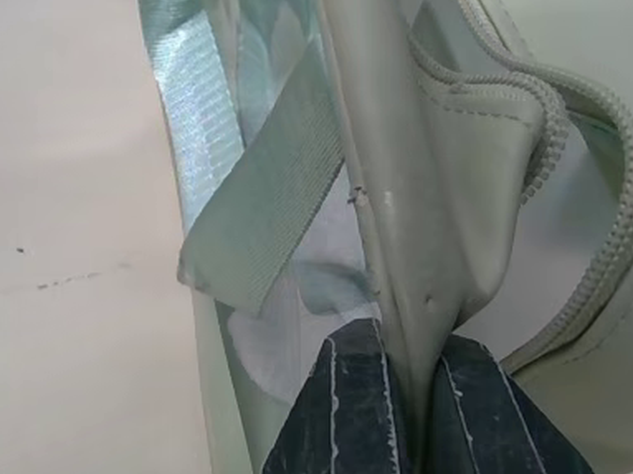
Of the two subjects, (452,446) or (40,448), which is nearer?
(452,446)

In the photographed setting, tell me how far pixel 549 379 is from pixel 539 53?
1.97 inches

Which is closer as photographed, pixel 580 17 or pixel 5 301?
pixel 580 17

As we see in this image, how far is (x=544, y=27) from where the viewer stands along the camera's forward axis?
107 mm

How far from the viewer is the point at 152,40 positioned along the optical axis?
247 millimetres

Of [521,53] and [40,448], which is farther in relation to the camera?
[40,448]

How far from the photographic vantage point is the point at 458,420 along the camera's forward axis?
0.07m

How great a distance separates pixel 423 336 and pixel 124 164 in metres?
0.20

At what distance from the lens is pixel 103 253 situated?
236mm

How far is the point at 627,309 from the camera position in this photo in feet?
0.28

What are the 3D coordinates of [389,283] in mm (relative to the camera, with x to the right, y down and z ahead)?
(9, 6, 84)

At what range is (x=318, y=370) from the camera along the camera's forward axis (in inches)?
3.07

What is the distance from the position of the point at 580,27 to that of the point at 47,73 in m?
0.23

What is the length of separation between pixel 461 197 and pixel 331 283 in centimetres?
4.3

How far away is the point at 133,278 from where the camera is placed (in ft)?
0.77

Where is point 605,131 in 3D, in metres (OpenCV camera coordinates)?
(0.041, -0.015, 0.092)

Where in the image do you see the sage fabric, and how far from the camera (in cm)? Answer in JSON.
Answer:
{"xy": [402, 189], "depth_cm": 8.7}

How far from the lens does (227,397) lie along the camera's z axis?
207mm
